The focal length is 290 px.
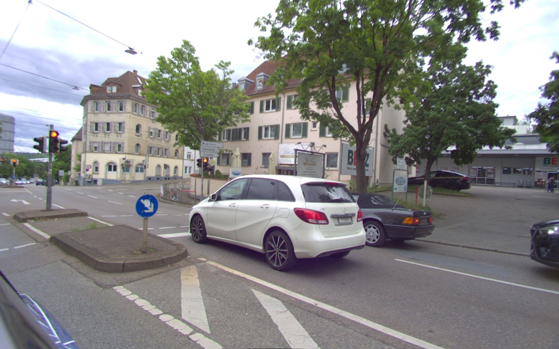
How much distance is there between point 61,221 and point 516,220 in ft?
55.6

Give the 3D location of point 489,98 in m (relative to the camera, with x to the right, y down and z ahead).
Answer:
(15.01, -5.14, 20.37)

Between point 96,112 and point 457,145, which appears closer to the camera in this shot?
point 457,145

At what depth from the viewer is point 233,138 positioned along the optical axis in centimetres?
3526

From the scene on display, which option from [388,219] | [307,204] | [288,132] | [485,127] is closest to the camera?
[307,204]

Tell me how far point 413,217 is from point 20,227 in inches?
458

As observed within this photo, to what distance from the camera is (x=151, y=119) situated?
50.2 metres

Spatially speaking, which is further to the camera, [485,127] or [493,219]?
[485,127]

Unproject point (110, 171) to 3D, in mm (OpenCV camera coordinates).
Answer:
(-25759, -299, 45525)

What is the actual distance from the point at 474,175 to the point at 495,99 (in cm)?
2943

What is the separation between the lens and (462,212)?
13287 millimetres

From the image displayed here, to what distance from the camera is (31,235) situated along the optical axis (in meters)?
8.59

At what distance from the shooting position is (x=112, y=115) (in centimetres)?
4536

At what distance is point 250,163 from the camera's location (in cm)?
3315

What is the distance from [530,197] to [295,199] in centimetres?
2593

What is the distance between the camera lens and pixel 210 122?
22534 millimetres

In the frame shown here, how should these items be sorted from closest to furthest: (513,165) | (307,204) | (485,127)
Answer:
(307,204), (485,127), (513,165)

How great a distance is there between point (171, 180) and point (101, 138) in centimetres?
1379

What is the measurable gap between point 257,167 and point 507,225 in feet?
79.9

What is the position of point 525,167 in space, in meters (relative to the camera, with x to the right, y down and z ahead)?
(35.04, -0.77, 40.63)

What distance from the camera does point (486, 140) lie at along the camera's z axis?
19.6 m

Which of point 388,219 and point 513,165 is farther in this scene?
point 513,165

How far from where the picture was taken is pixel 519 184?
40951 millimetres
